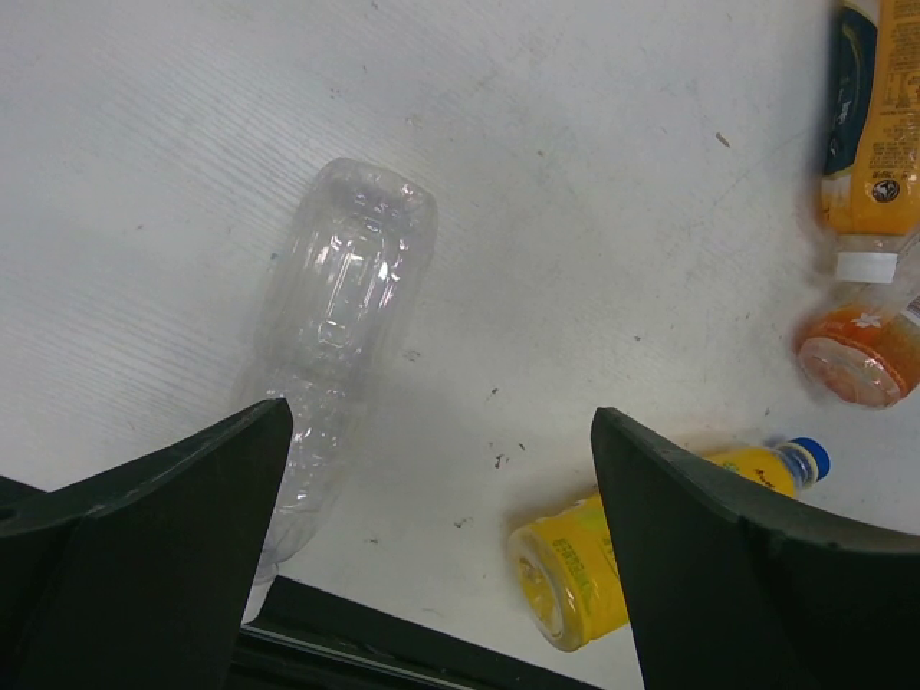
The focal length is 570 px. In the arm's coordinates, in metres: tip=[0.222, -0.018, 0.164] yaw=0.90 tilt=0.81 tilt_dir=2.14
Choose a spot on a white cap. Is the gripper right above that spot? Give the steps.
White cap: pixel (857, 266)
Going straight down, the gripper lands at: (355, 348)
Gap right in the image ≈ 0.301 m
Gap up in the image ≈ 0.046 m
Image right, in the arm's axes = (cos(yaw), sin(yaw)) = (cos(0.90), sin(0.90)) = (0.622, 0.783)
Image up, in the arm's axes = (-sin(yaw), cos(yaw)) = (-0.783, 0.622)
Move = gap right × image right + gap up × image up = 0.301 × (0.622, 0.783) + 0.046 × (-0.783, 0.622) = (0.151, 0.264) m
Goal = tip + move = (0.222, -0.018) + (0.151, 0.264) = (0.373, 0.246) m
Distance to move = √(0.151² + 0.264²) = 0.304 m
Lined up (within 0.02 m)? 0.304 ≥ 0.02, so no
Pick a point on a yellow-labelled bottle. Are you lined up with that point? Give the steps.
Yellow-labelled bottle: pixel (564, 561)
Going straight down, the gripper lands at: (355, 348)
Gap right in the image ≈ 0.095 m
Gap up in the image ≈ -0.105 m
Image right, in the arm's axes = (cos(yaw), sin(yaw)) = (cos(0.90), sin(0.90)) = (0.622, 0.783)
Image up, in the arm's axes = (-sin(yaw), cos(yaw)) = (-0.783, 0.622)
Move = gap right × image right + gap up × image up = 0.095 × (0.622, 0.783) + (-0.105) × (-0.783, 0.622) = (0.141, 0.009) m
Goal = tip + move = (0.222, -0.018) + (0.141, 0.009) = (0.363, -0.009) m
Distance to move = √(0.141² + 0.009²) = 0.141 m
Lined up (within 0.02 m)? 0.141 ≥ 0.02, so no
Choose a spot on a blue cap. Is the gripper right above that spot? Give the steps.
Blue cap: pixel (810, 444)
Going straight down, the gripper lands at: (355, 348)
Gap right in the image ≈ 0.295 m
Gap up in the image ≈ -0.071 m
Image right, in the arm's axes = (cos(yaw), sin(yaw)) = (cos(0.90), sin(0.90)) = (0.622, 0.783)
Image up, in the arm's axes = (-sin(yaw), cos(yaw)) = (-0.783, 0.622)
Move = gap right × image right + gap up × image up = 0.295 × (0.622, 0.783) + (-0.071) × (-0.783, 0.622) = (0.239, 0.187) m
Goal = tip + move = (0.222, -0.018) + (0.239, 0.187) = (0.461, 0.169) m
Distance to move = √(0.239² + 0.187²) = 0.303 m
Lined up (within 0.02 m)? 0.303 ≥ 0.02, so no
